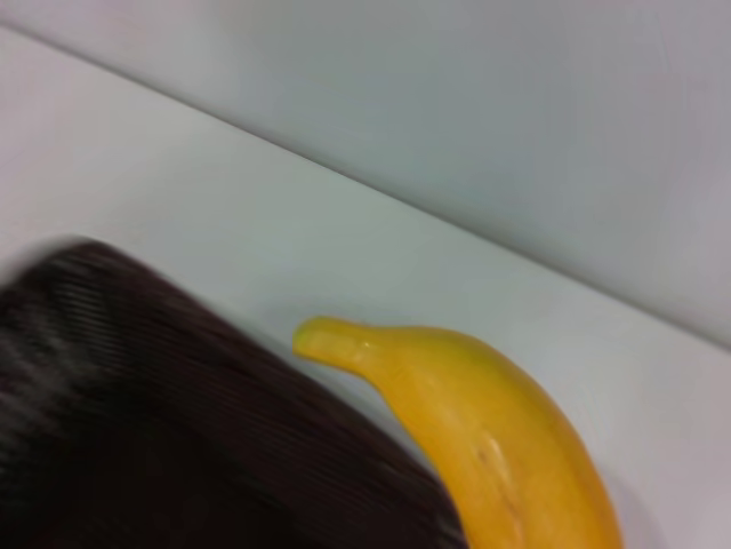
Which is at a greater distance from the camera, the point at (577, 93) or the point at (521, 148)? the point at (521, 148)
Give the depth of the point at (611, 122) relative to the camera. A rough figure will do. 0.35 meters
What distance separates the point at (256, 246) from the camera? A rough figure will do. 0.49 meters
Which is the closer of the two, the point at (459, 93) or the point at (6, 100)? the point at (459, 93)
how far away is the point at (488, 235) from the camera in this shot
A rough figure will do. 0.49 meters
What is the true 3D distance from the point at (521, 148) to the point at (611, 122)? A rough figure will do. 0.06 meters
